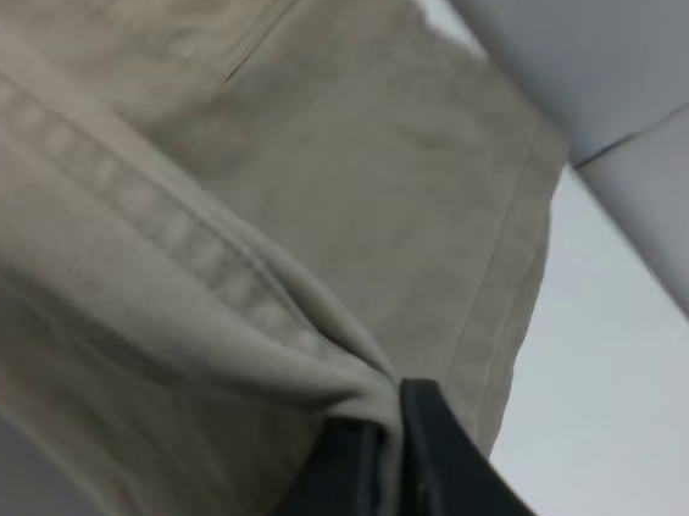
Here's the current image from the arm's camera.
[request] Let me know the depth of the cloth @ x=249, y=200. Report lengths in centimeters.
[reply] approximately 31.6 cm
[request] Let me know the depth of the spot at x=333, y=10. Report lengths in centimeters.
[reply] approximately 37.3 cm
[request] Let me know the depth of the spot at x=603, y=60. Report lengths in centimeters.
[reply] approximately 40.4 cm
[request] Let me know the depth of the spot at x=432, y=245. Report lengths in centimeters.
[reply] approximately 36.0 cm
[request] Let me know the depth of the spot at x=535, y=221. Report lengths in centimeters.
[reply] approximately 40.2 cm
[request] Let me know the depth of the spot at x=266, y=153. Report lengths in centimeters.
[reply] approximately 32.7 cm
